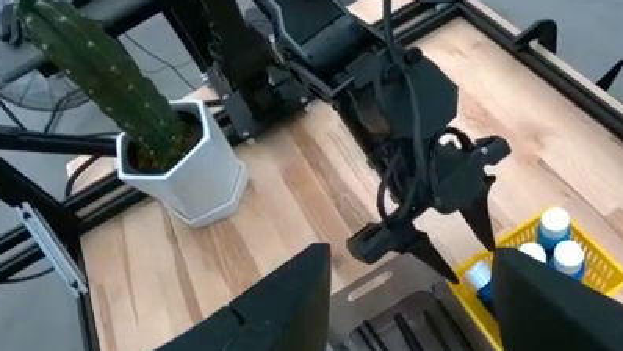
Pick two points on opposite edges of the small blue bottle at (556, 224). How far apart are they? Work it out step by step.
Actual span ≈ 3.9 cm
Opposite edges: (539, 242), (567, 214)
Span in pixels = √((567 - 539)² + (242 - 214)²) = 40 px
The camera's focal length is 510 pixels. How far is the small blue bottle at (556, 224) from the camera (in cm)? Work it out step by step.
Depth = focal length × actual span / span in pixels = 510 × 3.9 / 40 = 49.7 cm
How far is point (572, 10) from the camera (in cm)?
210.2
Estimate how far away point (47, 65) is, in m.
1.034
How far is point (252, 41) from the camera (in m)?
0.723
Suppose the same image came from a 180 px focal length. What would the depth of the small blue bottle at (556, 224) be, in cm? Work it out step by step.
Depth = focal length × actual span / span in pixels = 180 × 3.9 / 40 = 17.6 cm
